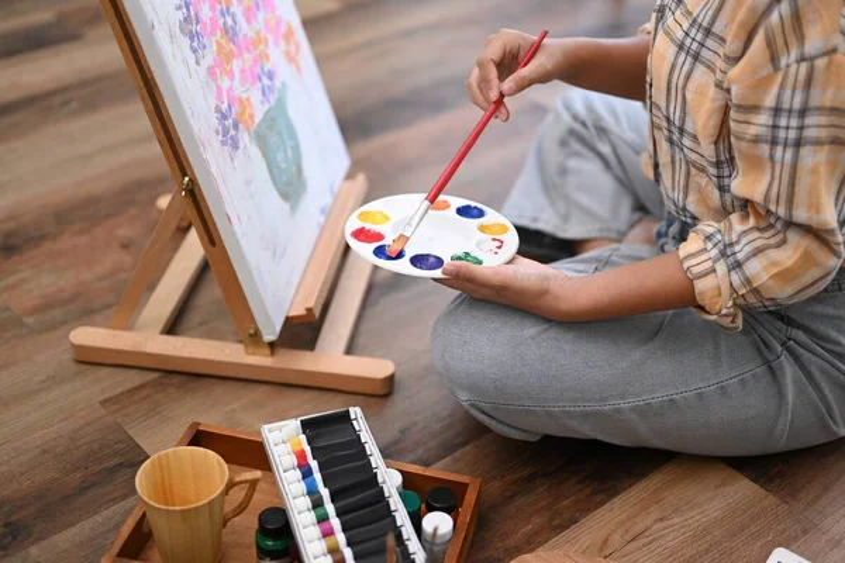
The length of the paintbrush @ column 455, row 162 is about 0.26 meters.
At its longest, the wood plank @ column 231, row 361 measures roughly 0.34 meters.
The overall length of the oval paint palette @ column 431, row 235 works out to 0.17 meters.
